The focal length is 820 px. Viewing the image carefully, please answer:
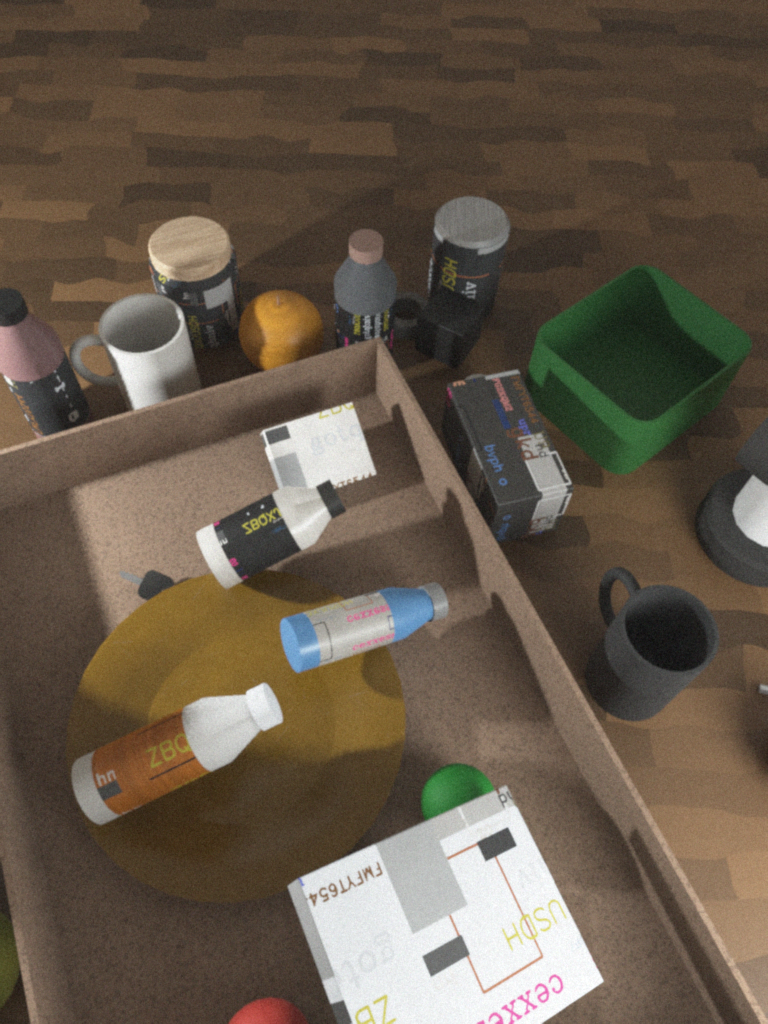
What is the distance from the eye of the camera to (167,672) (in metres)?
0.659

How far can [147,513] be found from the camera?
740mm

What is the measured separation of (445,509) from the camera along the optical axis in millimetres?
735

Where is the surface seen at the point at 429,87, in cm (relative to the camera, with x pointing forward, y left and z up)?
(109.6, -6.1, 56.7)

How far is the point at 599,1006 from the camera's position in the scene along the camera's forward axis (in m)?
0.553

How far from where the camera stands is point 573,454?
31.19 inches

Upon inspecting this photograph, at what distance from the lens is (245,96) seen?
42.25 inches

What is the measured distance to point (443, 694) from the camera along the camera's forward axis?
26.05 inches

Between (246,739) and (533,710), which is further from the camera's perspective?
(533,710)

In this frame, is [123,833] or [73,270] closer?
[123,833]

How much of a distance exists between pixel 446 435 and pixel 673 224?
429 millimetres

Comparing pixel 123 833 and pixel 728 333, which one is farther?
pixel 728 333

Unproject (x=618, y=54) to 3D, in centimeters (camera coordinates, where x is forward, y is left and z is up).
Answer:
(115.1, -32.9, 64.2)

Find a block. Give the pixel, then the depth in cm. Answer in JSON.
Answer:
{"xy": [449, 327], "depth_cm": 80.5}

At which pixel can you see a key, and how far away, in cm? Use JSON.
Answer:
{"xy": [149, 583], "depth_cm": 68.9}

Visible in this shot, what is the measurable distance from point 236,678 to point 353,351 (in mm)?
312

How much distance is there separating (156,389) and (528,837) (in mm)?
495

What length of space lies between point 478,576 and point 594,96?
751mm

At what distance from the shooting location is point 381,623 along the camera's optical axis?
0.624m
